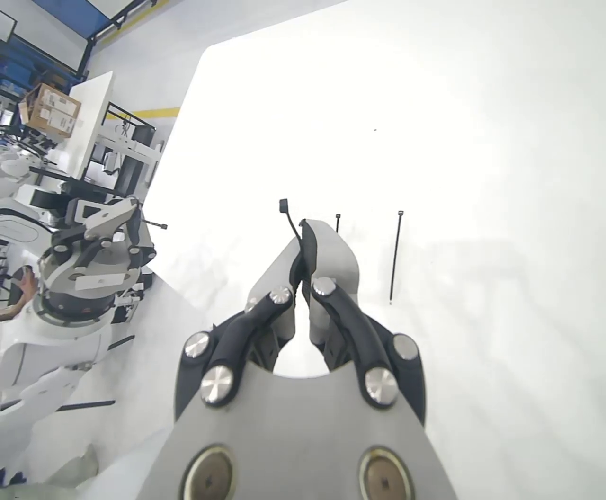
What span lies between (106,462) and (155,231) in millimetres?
2369

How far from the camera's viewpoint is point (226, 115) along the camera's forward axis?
452 millimetres

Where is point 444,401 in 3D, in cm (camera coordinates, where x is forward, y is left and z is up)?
(20.0, -13.0, -15.3)

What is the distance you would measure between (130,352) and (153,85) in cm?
242.1

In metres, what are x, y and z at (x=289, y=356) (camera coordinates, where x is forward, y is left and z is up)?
(0.286, 0.022, -0.158)

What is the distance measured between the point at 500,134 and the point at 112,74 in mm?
1600

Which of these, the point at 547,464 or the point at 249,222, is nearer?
the point at 547,464

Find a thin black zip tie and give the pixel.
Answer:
(283, 207)

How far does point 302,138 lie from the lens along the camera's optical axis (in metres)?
0.342

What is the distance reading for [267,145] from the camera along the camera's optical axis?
377 mm

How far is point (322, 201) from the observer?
30.6 cm

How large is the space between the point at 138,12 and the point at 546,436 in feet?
14.045

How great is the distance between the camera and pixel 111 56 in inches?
106.13

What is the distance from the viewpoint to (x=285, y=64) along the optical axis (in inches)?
15.25

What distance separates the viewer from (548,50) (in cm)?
20.6

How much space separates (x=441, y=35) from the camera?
25.9 centimetres

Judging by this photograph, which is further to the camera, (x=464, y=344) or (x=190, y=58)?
(x=190, y=58)

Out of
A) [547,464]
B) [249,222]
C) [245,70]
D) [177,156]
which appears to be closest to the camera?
[547,464]
